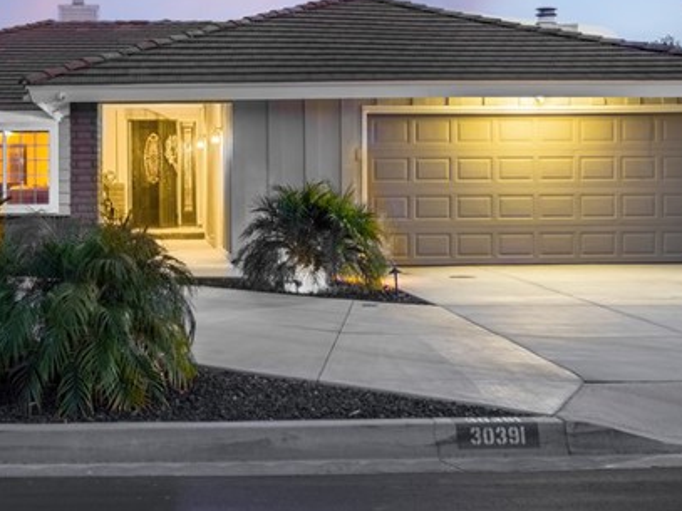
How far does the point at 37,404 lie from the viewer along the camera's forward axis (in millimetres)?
7508

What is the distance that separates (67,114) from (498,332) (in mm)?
7721

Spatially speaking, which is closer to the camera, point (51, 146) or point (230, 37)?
point (230, 37)

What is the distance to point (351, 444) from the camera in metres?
7.44

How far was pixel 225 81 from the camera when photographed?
1611 cm

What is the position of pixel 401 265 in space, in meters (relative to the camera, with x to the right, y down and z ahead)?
(0.87, 0.13, 17.27)

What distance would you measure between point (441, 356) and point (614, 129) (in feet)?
28.4

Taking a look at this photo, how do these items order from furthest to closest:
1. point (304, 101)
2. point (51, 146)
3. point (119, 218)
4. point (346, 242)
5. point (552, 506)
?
point (51, 146), point (304, 101), point (346, 242), point (119, 218), point (552, 506)

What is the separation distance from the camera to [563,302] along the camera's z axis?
13.7 m

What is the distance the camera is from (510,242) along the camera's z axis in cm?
1749

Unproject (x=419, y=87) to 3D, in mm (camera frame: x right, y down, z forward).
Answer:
(1109, -2400, 16435)

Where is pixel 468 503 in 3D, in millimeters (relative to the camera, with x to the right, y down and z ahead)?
(669, 1328, 6412)

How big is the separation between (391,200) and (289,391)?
9012 mm

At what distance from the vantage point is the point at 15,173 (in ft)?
68.8

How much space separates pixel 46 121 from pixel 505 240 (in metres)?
8.62

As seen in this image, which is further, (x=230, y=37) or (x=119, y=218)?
(x=230, y=37)

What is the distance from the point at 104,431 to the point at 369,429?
1.70 meters

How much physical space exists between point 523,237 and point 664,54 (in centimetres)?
358

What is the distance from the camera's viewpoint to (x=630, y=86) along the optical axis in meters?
17.0

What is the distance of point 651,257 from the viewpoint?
58.7 ft

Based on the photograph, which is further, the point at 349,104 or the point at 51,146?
the point at 51,146

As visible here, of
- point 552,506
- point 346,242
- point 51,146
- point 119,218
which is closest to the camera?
point 552,506

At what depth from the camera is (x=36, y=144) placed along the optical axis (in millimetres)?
21067
